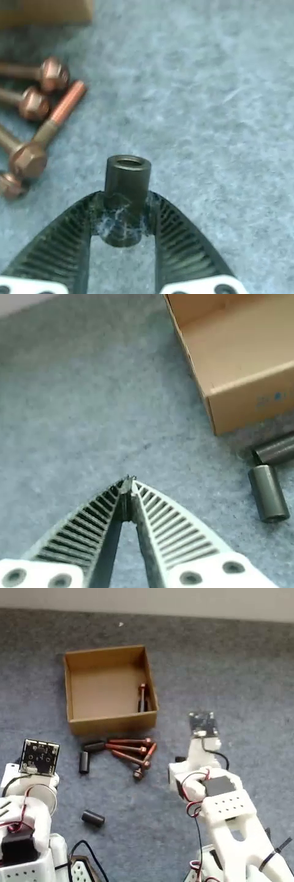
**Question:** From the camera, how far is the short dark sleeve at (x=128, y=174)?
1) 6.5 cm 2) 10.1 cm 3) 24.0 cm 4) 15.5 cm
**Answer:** 2)

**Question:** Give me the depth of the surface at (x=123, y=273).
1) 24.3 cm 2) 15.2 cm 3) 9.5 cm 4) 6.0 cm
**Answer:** 2)

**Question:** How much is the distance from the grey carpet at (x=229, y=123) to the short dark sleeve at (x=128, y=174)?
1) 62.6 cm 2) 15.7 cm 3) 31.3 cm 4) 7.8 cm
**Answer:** 4)

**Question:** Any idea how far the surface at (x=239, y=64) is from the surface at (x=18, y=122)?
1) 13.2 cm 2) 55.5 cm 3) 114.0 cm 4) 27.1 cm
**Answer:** 1)

